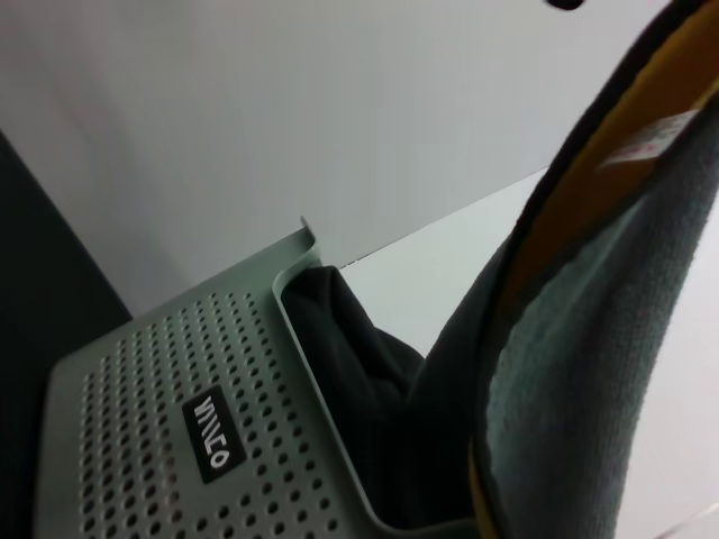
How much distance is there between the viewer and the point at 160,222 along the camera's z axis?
2.005 feet

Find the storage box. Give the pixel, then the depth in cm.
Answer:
(147, 393), 36.7 cm

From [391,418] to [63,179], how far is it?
1.252 feet

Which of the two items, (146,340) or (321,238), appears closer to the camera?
(146,340)

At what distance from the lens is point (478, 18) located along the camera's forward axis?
0.650 m

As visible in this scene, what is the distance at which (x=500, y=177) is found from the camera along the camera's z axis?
75.5cm

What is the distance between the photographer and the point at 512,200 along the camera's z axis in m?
0.746

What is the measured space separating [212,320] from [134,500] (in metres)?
0.110

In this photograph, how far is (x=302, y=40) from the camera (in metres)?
0.592

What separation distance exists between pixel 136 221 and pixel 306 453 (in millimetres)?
371

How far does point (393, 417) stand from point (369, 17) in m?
0.409

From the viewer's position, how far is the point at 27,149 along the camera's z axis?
0.535m

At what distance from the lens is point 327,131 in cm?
64.1

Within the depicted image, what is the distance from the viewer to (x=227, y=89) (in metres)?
0.585

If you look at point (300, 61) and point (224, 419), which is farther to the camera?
point (300, 61)

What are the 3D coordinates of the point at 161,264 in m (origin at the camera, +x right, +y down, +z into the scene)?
(-0.189, -0.006, 0.628)

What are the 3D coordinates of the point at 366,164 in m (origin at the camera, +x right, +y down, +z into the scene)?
(0.000, -0.106, 0.676)

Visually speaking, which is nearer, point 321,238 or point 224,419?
point 224,419

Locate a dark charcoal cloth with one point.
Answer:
(354, 338)

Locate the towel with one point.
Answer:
[584, 372]
